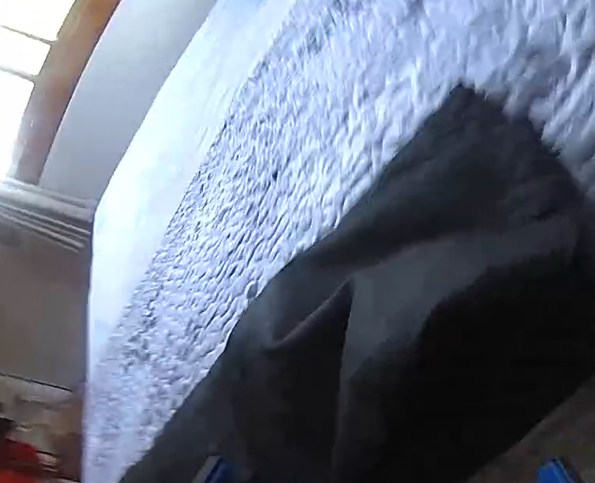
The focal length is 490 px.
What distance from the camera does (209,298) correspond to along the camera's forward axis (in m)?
0.521

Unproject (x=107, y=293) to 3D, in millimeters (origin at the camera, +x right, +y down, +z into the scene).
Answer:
(-493, 112, 1186)

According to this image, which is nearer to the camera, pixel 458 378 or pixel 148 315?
pixel 458 378

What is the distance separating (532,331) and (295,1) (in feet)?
2.223

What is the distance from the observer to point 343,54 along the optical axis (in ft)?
1.472

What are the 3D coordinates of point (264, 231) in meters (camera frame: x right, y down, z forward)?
(-0.031, -0.010, 0.452)

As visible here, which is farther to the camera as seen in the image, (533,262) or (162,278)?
(162,278)

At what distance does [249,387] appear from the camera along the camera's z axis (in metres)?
0.283

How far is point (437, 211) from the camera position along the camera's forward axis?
24.7 centimetres

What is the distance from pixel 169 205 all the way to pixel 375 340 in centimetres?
75.1

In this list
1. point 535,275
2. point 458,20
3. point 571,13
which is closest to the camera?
point 535,275

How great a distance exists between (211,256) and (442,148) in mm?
356

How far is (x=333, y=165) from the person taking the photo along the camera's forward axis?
14.90 inches

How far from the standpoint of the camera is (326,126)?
0.418m

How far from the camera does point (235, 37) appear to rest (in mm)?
949

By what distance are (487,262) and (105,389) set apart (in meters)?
0.900

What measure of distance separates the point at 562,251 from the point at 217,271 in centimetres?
40.9

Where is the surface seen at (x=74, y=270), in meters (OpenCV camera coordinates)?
(-1.260, 0.105, 2.545)

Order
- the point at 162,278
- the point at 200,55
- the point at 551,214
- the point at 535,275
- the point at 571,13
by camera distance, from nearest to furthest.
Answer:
the point at 535,275
the point at 551,214
the point at 571,13
the point at 162,278
the point at 200,55

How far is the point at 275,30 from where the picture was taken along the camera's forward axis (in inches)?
28.27

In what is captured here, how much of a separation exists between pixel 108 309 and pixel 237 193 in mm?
715

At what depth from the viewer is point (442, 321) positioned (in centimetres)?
16.7

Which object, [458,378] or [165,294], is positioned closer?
[458,378]
